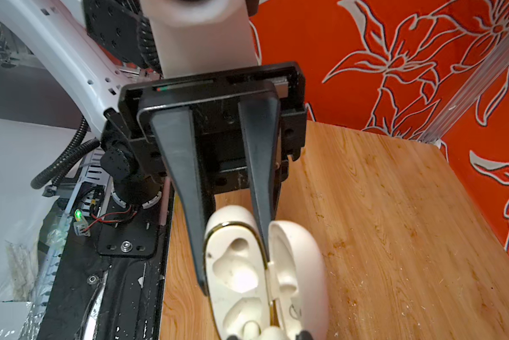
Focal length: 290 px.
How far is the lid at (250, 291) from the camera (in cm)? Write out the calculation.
Physical size ≈ 4.3 cm
Endpoints: (209, 296), (325, 283)
Size in pixels = sqrt((325 - 209)^2 + (296 - 283)^2) = 117 px
Depth = focal length * physical size / size in pixels = 290 * 4.3 / 117 = 10.7 cm
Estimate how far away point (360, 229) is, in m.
0.54
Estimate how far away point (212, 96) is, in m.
0.14
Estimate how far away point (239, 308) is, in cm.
10.9
